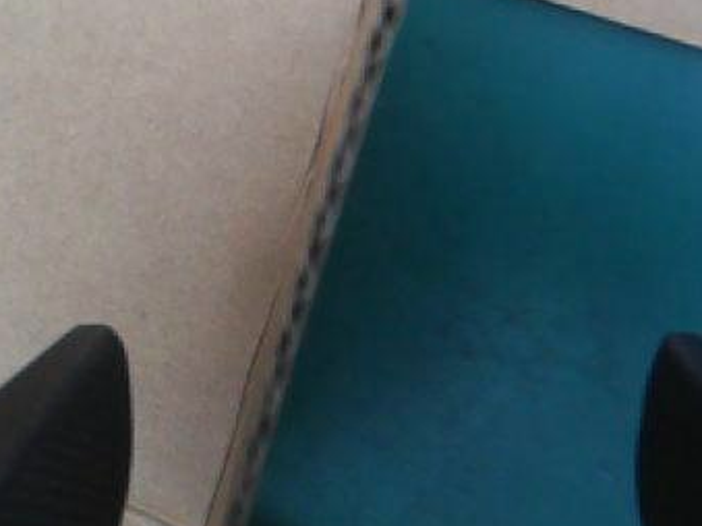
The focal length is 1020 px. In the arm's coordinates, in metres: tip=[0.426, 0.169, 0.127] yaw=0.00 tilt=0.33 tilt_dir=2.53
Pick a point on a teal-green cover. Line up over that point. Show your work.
Teal-green cover: at (582, 222)
Going straight down, the gripper lands at: (449, 297)
Error right in the image: about 0.020 m
Error up in the image: about 0.014 m
Image right, in the arm's axes = (cos(yaw), sin(yaw)) = (cos(0.00), sin(0.00)) = (1.000, 0.000)
Image up, in the arm's axes = (-sin(yaw), cos(yaw)) = (0.000, 1.000)
Move = error right * image right + error up * image up = 0.020 * (1.000, 0.000) + 0.014 * (0.000, 1.000) = (0.020, 0.014) m
Goal = tip + move = (0.426, 0.169) + (0.020, 0.014) = (0.446, 0.183) m
Distance to move = sqrt(0.020^2 + 0.014^2) = 0.024 m
Lined up before the move (within 0.02 m)? 0.024 >= 0.02, so no
